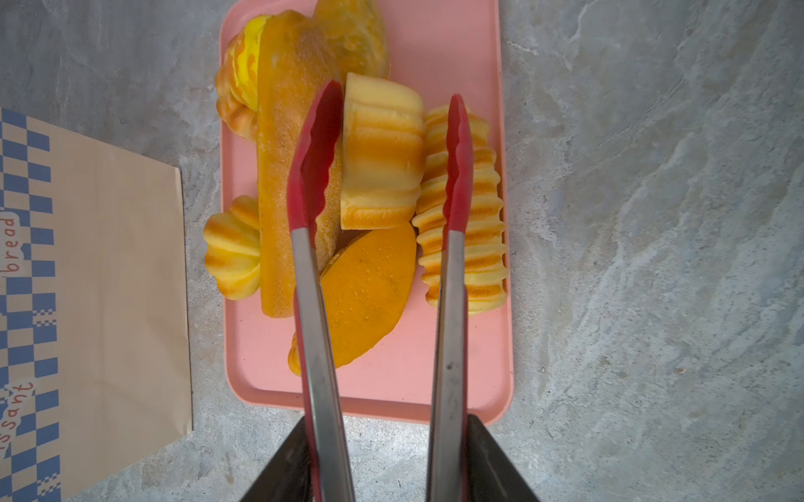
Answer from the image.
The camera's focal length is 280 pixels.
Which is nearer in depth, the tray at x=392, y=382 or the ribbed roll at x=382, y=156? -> ribbed roll
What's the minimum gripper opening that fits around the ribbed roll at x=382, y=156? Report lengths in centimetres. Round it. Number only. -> 5
